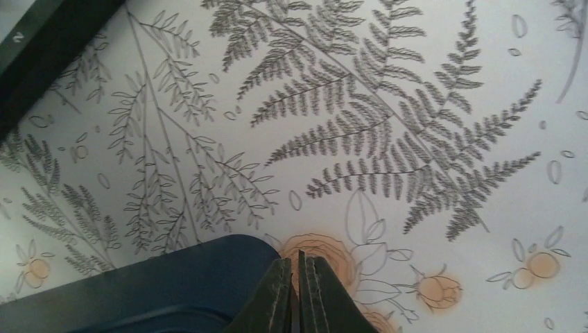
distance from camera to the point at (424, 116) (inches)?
4.7
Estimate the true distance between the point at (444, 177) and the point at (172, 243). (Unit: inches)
5.0
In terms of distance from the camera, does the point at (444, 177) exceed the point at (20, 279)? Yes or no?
No
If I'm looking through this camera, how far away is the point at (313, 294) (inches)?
2.7
